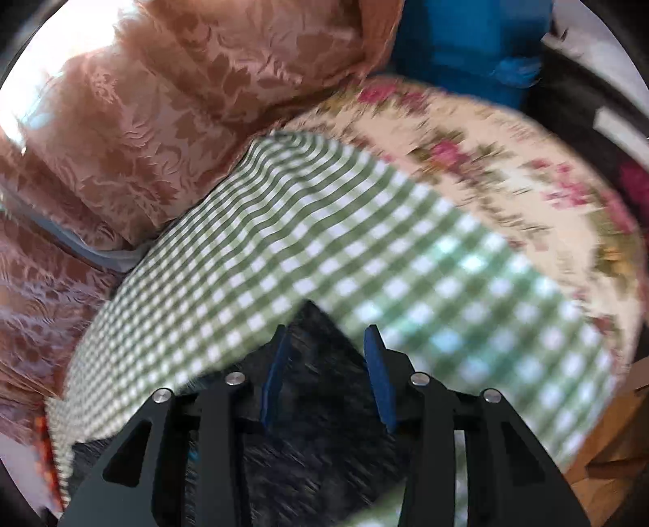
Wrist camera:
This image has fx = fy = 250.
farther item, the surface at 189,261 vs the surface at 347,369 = surface at 189,261
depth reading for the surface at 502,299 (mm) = 147
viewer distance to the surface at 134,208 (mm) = 307
